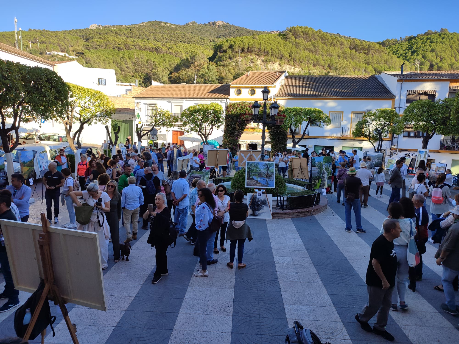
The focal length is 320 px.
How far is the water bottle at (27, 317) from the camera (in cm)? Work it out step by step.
Opposite edges: (29, 308), (25, 324)
Actual size ≈ 15.1 cm
Size in the image = √((29 − 25)² + (324 − 308)²) = 16 px
Depth = focal length × actual size ÷ size in the image = 320 × 15.1 ÷ 16 = 302.0 cm
